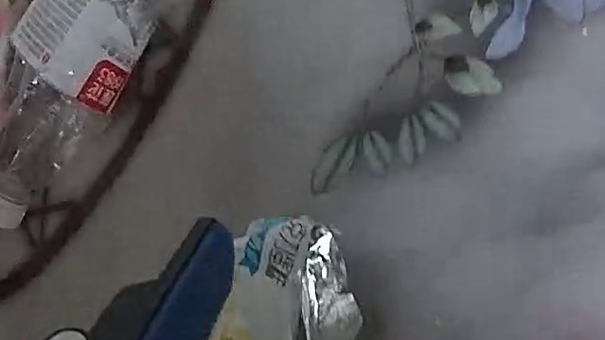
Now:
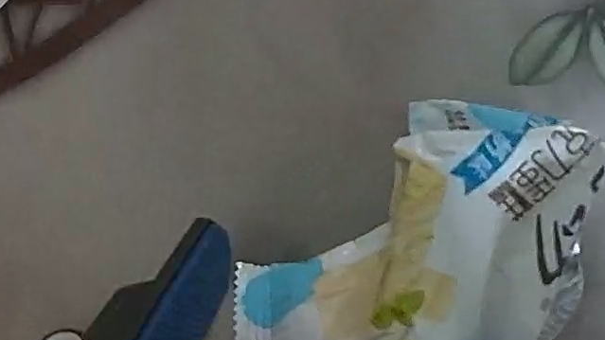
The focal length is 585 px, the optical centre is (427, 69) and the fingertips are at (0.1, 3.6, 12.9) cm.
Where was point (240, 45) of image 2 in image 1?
[159, 213]
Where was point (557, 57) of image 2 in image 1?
[341, 167]
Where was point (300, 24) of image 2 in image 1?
[189, 190]
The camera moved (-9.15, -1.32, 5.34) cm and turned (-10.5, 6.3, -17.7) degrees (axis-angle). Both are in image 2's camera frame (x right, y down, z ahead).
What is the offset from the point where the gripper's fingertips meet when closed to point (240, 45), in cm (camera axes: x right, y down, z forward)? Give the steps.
In image 1: (159, 213)
Lens distortion: too large to triangulate
Depth by eye ≈ 16.0 cm
Right of the camera ≈ -5.3 cm
Down from the camera ≈ -0.7 cm
From the fingertips = (right, down, depth) - fingertips = (-5.3, -0.7, 16.0) - (0.1, 3.6, 12.9) = (-5.4, -4.3, 3.1) cm
Between the fingers? no
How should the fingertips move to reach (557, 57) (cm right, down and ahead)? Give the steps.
In image 1: (341, 167)
Lens distortion: small
With the camera's turn undone = (341, 167) rotated by (10.5, -6.3, 17.7) degrees = (266, 20)
Disparity in x = 266 - 557 = -291 px
Pixels from centre = 266 - 427 = -161 px
Depth = (focal length * move right - pixels from centre * move ahead) / disparity = (585 * (-9.15) - (-161) * 5.34) / (-291) = (-5352.75 - (-859.74)) / (-291) = -4493.01 / (-291) = 15.4 cm
Right of the camera = (x - centre x) * depth / focal length = (557 - 427) * 15.4 / 585 = 3.4 cm
Down from the camera = (y - centre y) * depth / focal length = (57 - 69) * 15.4 / 585 = -0.3 cm
From the fingertips = (right, down, depth) - fingertips = (3.4, -0.3, 15.4) - (0.1, 3.6, 12.9) = (3.3, -3.9, 2.5) cm
Between the fingers? no
